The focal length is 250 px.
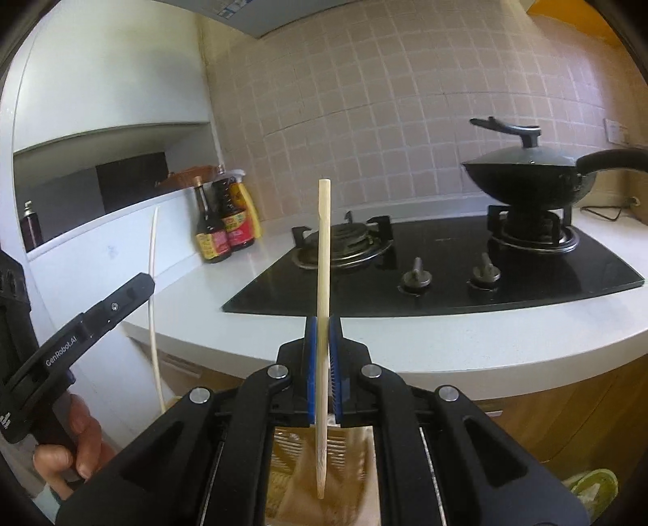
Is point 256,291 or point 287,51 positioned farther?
point 287,51

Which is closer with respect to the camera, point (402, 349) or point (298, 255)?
point (402, 349)

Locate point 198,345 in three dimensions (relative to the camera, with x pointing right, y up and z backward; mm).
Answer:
(-182, -121, -317)

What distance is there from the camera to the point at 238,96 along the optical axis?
73.6 centimetres

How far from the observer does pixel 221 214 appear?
74.1 cm

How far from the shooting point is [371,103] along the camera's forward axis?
62.2 centimetres

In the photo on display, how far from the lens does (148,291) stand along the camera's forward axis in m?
0.151

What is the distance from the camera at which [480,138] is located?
548 millimetres

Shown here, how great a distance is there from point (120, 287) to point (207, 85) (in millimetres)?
1011

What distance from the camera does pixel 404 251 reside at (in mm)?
456

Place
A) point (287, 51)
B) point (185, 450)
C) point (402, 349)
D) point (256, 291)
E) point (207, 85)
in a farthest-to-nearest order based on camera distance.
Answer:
point (207, 85) > point (287, 51) > point (256, 291) > point (402, 349) > point (185, 450)

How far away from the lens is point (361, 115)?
2.130 feet

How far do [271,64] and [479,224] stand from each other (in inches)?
32.52

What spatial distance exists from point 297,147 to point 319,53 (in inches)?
13.59

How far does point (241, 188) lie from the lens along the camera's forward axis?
83.0 centimetres

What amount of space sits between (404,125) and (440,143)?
0.116 meters

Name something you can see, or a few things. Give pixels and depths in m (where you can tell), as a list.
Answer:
- lidded black wok (527, 173): 0.262 m
- basket (291, 457)
- black glass gas hob (445, 279)

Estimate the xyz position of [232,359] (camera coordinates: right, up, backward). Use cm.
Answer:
(-11.9, -12.7, -29.4)
